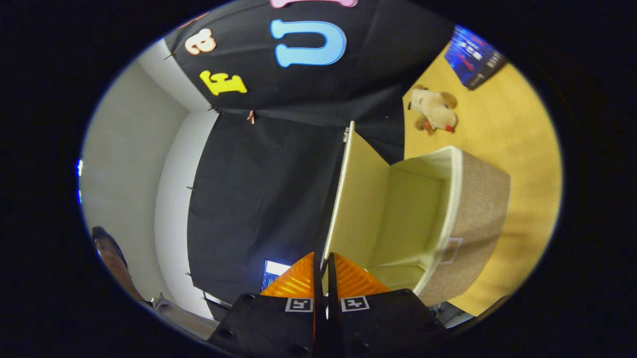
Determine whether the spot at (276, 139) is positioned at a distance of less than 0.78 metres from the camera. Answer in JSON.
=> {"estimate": false}
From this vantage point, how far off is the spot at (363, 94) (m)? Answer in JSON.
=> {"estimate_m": 0.812}
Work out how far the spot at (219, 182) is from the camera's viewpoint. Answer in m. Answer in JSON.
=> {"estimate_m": 1.053}
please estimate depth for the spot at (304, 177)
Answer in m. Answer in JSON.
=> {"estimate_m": 1.048}
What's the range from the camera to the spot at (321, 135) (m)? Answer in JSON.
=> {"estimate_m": 1.107}
